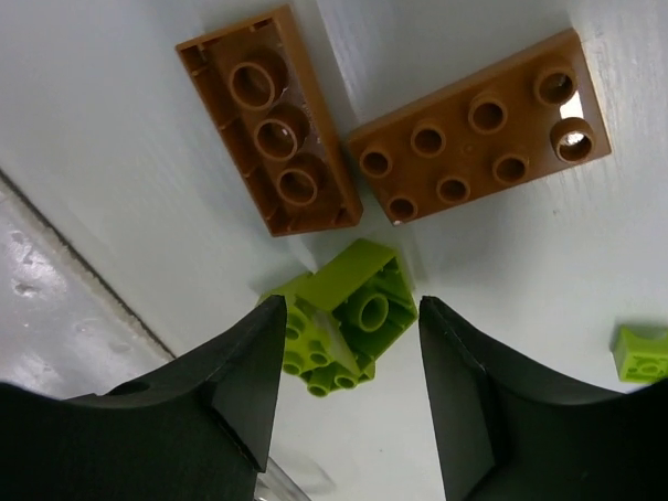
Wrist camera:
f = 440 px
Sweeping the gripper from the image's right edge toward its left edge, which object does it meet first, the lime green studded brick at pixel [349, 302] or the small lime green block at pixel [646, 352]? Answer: the small lime green block
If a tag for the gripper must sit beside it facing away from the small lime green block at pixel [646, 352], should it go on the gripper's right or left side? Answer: left
